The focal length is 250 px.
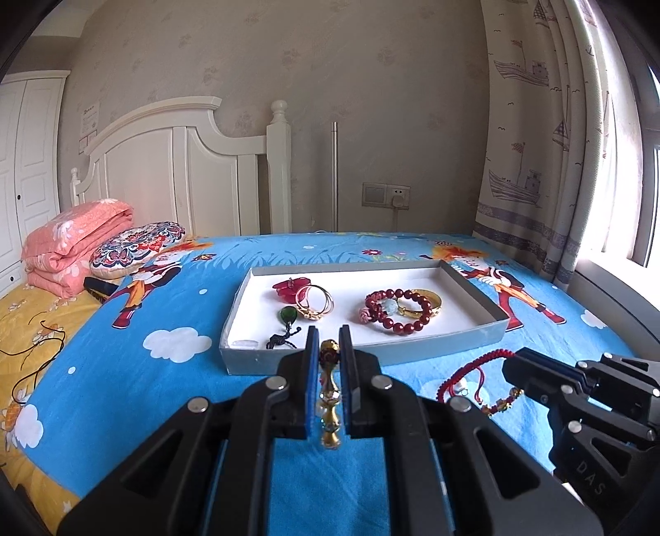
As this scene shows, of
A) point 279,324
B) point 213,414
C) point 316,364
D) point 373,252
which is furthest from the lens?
point 373,252

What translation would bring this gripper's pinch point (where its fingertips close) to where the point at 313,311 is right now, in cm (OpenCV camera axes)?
(-1.8, 1.1, 16.3)

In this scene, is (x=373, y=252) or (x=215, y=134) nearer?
(x=373, y=252)

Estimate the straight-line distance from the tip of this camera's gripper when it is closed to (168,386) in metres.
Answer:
0.17

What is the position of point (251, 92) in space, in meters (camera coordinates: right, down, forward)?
(-0.302, -0.697, 0.781)

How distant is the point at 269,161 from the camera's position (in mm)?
822

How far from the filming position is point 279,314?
0.29 meters

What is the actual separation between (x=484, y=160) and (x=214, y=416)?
107.9cm

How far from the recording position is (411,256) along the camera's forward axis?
0.49 meters

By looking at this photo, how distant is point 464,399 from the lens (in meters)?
0.07

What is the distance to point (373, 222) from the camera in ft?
3.08

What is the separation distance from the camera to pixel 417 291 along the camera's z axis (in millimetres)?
330

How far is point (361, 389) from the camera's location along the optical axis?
0.260ft

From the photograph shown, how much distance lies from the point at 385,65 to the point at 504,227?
2.336ft

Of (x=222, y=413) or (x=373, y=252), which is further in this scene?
(x=373, y=252)

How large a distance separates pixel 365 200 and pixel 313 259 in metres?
0.53

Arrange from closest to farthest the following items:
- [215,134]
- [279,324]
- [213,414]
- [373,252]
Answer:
[213,414] → [279,324] → [373,252] → [215,134]

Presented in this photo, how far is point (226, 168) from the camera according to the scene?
34.12 inches

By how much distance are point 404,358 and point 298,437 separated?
0.17 meters

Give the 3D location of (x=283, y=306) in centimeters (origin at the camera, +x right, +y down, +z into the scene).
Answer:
(-5.4, 4.2, 29.8)

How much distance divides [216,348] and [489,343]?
296mm

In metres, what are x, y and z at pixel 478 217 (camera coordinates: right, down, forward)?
(0.454, -0.166, 0.666)

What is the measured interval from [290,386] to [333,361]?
43 millimetres

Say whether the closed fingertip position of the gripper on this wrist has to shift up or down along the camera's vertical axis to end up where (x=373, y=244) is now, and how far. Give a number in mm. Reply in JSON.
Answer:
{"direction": "up", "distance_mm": 95}

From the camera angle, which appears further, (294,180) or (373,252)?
(294,180)

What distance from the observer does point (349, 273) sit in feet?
1.19

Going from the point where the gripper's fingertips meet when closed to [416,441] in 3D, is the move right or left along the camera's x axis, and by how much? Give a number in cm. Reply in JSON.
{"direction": "right", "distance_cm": 2.3}
